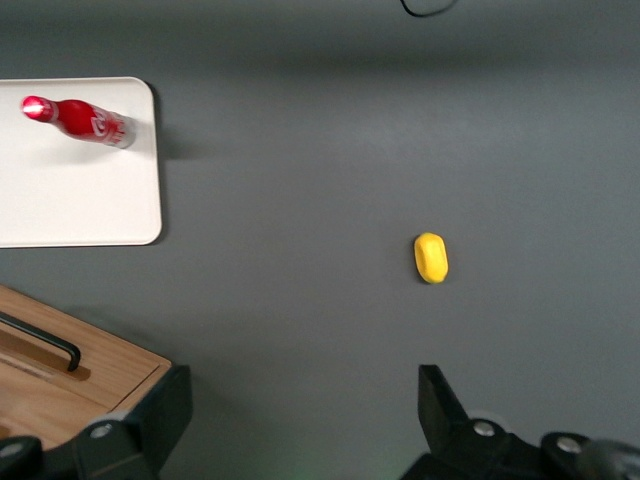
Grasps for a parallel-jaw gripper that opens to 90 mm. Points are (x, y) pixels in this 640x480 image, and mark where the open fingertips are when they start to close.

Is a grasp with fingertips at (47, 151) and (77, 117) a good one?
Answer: No

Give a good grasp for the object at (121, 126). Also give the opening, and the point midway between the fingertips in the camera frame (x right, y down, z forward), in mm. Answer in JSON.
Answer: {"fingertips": [[37, 136], [69, 92]], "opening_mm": 67, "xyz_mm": [-332, -154, 467]}

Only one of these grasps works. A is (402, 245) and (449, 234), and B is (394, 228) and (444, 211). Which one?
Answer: A

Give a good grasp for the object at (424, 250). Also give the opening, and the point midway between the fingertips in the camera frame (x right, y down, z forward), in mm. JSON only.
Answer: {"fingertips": [[409, 260], [448, 252]], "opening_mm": 64, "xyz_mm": [169, 26, 626]}

